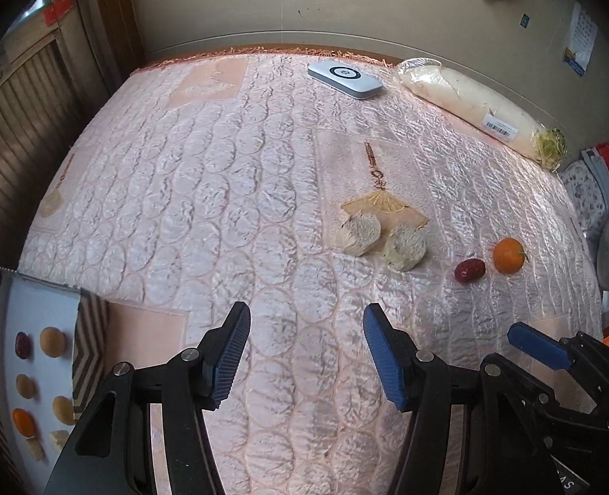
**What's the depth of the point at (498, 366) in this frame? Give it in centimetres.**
It's about 6.0 centimetres away.

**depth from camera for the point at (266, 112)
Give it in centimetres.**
23.8 centimetres or so.

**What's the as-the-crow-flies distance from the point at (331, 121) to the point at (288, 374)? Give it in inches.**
Straight line: 9.4 inches.

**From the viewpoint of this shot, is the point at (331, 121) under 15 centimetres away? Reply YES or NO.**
NO

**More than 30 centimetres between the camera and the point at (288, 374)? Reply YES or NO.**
NO

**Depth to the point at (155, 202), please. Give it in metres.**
Somewhere near 0.184 metres.

